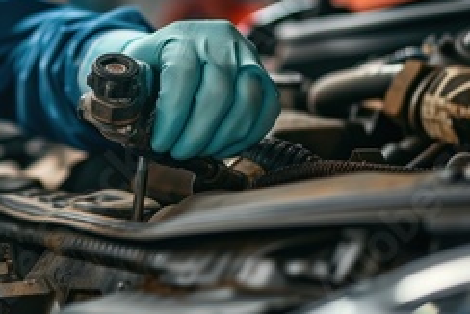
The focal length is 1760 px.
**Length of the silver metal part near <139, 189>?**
5 cm

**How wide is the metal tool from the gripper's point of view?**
5 cm

